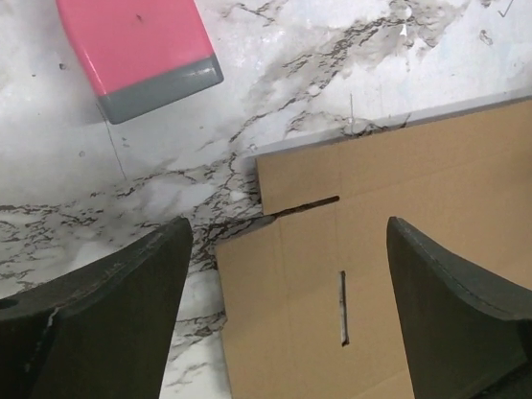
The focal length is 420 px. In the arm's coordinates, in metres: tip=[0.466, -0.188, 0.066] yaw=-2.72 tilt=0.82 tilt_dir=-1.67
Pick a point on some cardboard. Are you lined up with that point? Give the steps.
Cardboard: pixel (469, 174)
Going straight down, the gripper lands at: (242, 198)
Error right in the image ≈ 0.140 m
Error up in the image ≈ 0.000 m
Image right, in the arm's axes = (cos(yaw), sin(yaw)) = (cos(-2.72), sin(-2.72)) = (-0.912, -0.409)
Image up, in the arm's axes = (-sin(yaw), cos(yaw)) = (0.409, -0.912)
Move = error right × image right + error up × image up = 0.140 × (-0.912, -0.409) + 0.000 × (0.409, -0.912) = (-0.128, -0.057) m
Target = tip + move = (0.466, -0.188) + (-0.128, -0.057) = (0.338, -0.245) m
Distance to move = √((-0.128)² + (-0.057)²) = 0.140 m
Lined up (within 0.02 m)? 0.140 ≥ 0.02, so no
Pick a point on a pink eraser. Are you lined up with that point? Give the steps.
Pink eraser: pixel (125, 1)
Going straight down, the gripper lands at: (242, 198)
Error right in the image ≈ -0.046 m
Error up in the image ≈ 0.075 m
Image right, in the arm's axes = (cos(yaw), sin(yaw)) = (cos(-2.72), sin(-2.72)) = (-0.912, -0.409)
Image up, in the arm's axes = (-sin(yaw), cos(yaw)) = (0.409, -0.912)
Move = error right × image right + error up × image up = -0.046 × (-0.912, -0.409) + 0.075 × (0.409, -0.912) = (0.073, -0.050) m
Target = tip + move = (0.466, -0.188) + (0.073, -0.050) = (0.539, -0.238) m
Distance to move = √(0.073² + (-0.050)²) = 0.088 m
Lined up (within 0.02 m)? 0.088 ≥ 0.02, so no
